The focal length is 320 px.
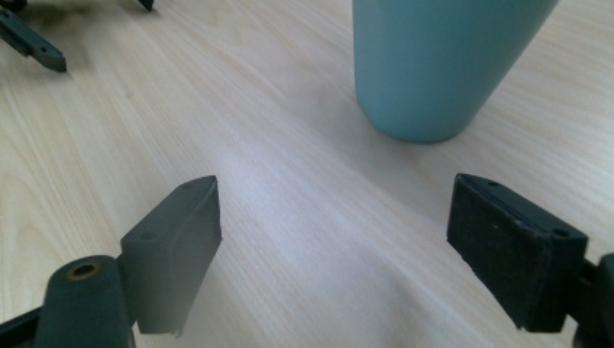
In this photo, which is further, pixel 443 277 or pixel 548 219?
pixel 443 277

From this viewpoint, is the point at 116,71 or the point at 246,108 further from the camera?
the point at 116,71

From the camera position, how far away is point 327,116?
0.634 ft

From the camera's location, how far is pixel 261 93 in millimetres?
209

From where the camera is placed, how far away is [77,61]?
9.53 inches

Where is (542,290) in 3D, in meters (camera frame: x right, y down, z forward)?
(0.049, 0.024, 0.065)

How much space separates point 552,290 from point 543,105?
168 millimetres

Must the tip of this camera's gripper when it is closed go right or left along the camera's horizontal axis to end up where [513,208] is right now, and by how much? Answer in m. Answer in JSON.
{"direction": "right", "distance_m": 0.040}

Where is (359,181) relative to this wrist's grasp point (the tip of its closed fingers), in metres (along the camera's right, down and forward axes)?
(0.019, -0.002, 0.054)

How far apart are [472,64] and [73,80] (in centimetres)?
26.1

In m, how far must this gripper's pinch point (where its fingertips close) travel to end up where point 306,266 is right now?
0.048

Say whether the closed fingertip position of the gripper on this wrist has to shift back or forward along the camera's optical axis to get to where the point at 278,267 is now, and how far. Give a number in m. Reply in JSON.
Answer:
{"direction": "forward", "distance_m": 0.032}

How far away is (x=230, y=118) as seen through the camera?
19.8 centimetres

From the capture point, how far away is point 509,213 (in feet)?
0.237

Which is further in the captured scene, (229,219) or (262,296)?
(229,219)

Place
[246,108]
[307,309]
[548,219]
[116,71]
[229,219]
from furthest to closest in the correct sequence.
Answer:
[116,71]
[246,108]
[229,219]
[307,309]
[548,219]

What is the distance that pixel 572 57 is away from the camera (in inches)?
8.40

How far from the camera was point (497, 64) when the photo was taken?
0.130 m

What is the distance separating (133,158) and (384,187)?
0.473ft

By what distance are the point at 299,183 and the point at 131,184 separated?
3.69 inches

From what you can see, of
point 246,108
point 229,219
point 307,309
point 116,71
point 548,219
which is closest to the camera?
point 548,219

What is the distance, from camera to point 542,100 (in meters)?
0.191

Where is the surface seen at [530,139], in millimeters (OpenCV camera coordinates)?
(125, -19, 175)

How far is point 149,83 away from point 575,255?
24.3 cm

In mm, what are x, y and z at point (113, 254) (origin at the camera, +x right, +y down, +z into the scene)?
(-94, 39, 152)

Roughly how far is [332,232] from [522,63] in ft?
0.588

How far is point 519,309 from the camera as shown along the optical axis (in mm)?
70
